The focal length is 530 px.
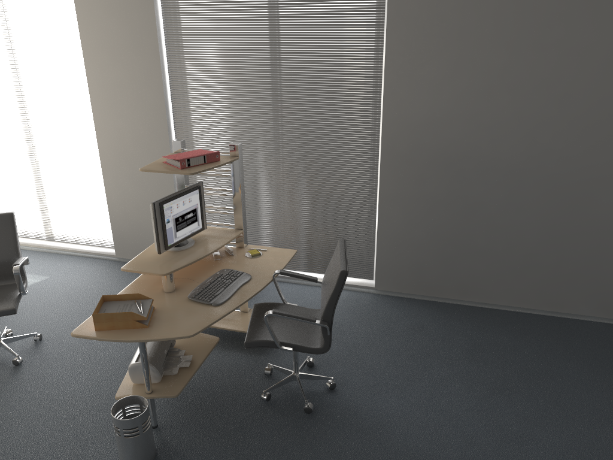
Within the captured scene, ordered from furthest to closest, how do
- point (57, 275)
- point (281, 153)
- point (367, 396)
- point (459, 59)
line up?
point (57, 275)
point (281, 153)
point (459, 59)
point (367, 396)

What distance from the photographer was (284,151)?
482 cm

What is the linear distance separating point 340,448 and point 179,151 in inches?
94.5

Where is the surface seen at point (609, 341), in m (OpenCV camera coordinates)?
(2.43, 0.89, 4.25)

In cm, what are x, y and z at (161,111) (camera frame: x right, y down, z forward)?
(-134, -110, 492)

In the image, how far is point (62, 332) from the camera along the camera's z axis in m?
4.44

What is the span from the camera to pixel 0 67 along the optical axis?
5436 mm

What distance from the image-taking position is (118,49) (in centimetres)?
480

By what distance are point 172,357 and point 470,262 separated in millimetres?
2633

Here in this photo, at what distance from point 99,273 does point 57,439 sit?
7.69ft

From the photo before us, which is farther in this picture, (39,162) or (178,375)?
(39,162)

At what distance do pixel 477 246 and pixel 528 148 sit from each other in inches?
36.3

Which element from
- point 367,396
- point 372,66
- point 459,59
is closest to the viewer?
point 367,396

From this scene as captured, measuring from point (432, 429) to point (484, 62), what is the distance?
268 centimetres

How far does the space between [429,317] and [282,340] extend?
172 centimetres

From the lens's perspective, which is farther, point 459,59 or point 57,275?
point 57,275

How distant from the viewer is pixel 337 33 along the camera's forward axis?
14.1 feet

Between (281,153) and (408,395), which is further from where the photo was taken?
(281,153)

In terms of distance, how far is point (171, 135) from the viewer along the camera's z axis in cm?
504

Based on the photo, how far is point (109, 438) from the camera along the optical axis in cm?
333

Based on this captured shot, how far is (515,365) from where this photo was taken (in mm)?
3972

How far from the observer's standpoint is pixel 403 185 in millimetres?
4556

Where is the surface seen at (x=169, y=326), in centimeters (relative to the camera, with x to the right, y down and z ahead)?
(-82, 58, 318)
